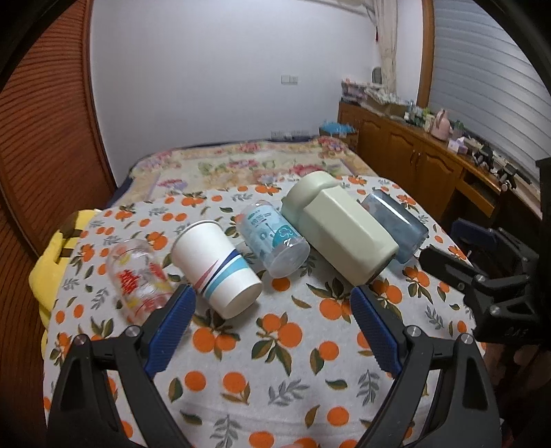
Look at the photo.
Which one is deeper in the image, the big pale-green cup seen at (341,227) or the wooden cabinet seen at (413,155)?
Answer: wooden cabinet
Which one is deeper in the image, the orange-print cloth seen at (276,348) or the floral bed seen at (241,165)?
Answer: floral bed
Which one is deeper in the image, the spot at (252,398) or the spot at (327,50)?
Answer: spot at (327,50)
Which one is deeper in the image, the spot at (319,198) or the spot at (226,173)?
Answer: spot at (226,173)
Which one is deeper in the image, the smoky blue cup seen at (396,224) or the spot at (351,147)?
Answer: spot at (351,147)
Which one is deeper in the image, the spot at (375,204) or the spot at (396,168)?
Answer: spot at (396,168)
